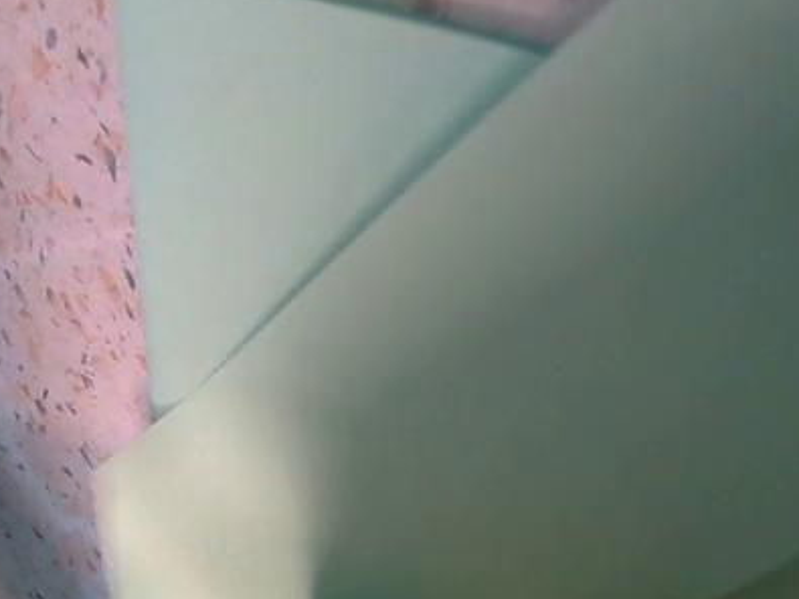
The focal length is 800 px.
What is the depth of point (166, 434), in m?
0.100
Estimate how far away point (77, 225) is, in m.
0.094
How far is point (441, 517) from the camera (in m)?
0.073
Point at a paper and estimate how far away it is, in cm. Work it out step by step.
Location: (650, 345)
Opposite edges: (433, 171), (788, 559)
Size in the image = √((788 - 433)² + (559 - 171)²) = 526 px
Physical size ≈ 3.6 cm
Distance from the camera = focal length × physical size / size in the image = 800 × 3.6 / 526 = 5.5 cm
